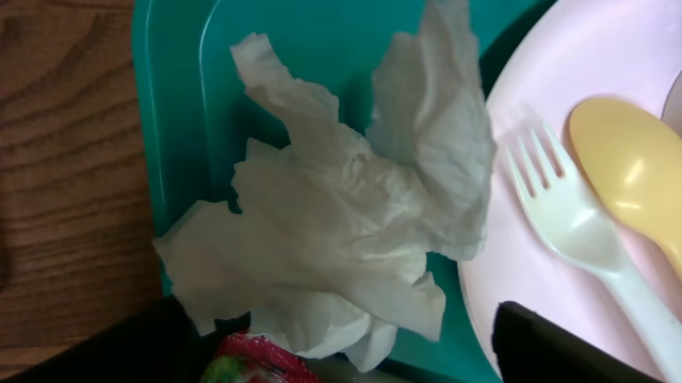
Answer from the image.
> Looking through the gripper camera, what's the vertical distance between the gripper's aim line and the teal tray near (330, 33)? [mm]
69 mm up
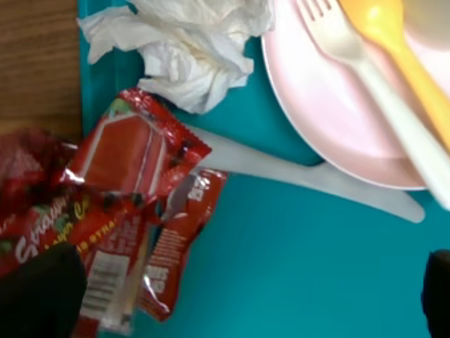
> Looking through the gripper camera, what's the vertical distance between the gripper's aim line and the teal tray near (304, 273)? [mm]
133 mm down
